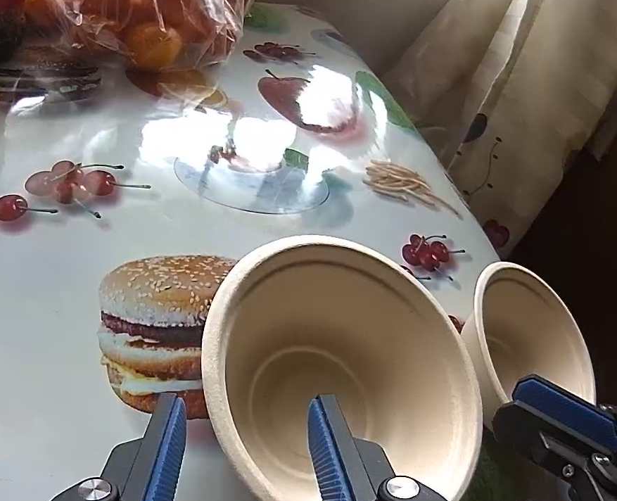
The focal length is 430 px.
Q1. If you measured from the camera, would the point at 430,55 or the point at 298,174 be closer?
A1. The point at 298,174

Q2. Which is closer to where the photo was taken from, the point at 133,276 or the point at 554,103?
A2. The point at 133,276

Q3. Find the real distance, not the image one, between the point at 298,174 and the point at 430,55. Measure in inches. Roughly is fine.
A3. 19 inches

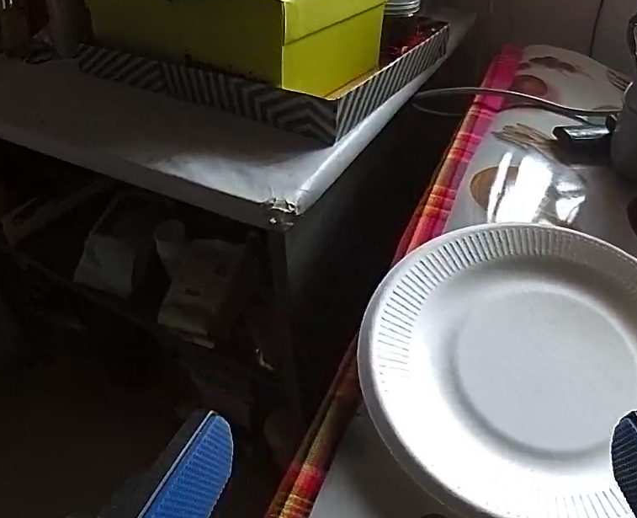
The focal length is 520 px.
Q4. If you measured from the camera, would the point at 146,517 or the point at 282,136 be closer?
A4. The point at 146,517

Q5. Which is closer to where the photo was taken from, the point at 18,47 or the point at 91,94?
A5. The point at 91,94

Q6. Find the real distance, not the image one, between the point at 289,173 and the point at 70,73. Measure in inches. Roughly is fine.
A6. 13 inches

